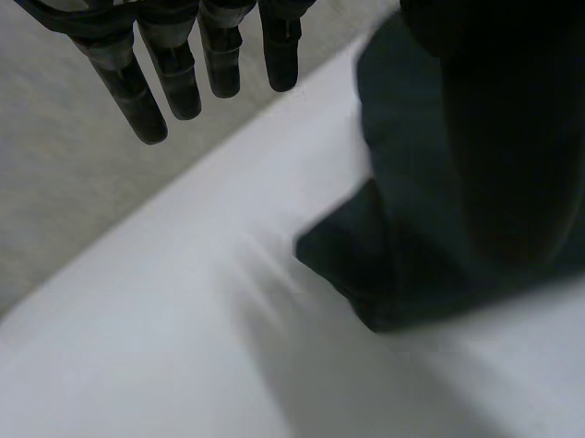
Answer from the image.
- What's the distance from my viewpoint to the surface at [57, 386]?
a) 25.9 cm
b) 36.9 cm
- b
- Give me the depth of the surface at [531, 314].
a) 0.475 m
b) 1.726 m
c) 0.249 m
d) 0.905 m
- c
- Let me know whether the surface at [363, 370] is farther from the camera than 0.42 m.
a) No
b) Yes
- a
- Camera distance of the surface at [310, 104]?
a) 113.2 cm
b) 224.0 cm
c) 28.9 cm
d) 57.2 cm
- d
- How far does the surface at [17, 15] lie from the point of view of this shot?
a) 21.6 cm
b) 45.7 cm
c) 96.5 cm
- b
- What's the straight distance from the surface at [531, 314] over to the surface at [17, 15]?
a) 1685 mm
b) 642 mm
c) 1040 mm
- b
